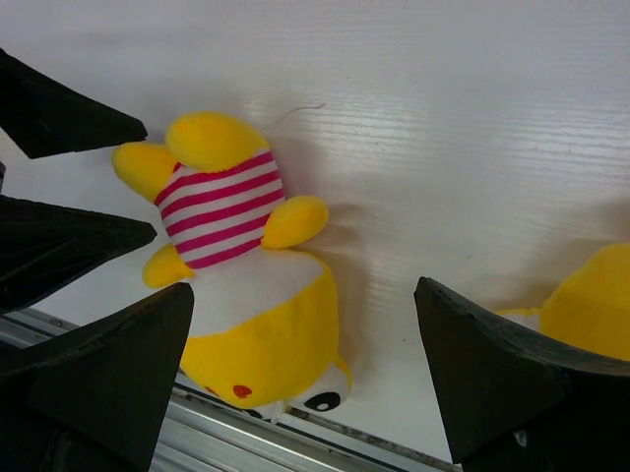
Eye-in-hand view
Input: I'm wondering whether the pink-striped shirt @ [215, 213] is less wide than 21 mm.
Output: Nope.
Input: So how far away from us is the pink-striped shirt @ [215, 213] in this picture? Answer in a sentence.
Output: The pink-striped shirt @ [215, 213] lies at roughly 22 cm from the camera.
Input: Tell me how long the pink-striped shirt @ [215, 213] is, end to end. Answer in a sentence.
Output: At full length, the pink-striped shirt @ [215, 213] measures close to 8 cm.
